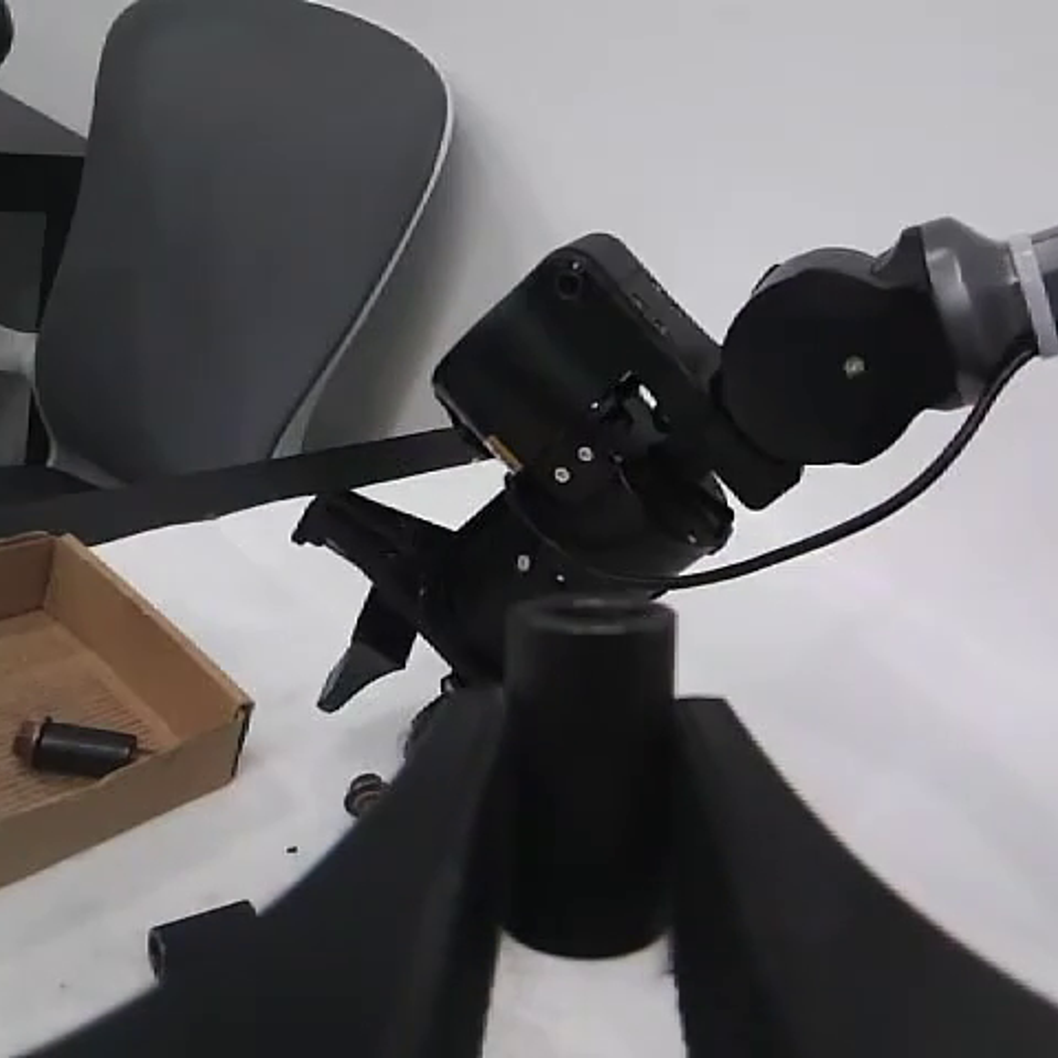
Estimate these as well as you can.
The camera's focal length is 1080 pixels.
Input: real length of the black sleeve located at <591, 726>?
Output: Around 32 mm.
Input: What does the black sleeve located at <591, 726> measure across?
Output: Around 15 mm.
Input: Ranking the office chair located at <243, 245> and the black sleeve located at <591, 726> by distance from the camera, which comes out farther?
Output: The office chair.
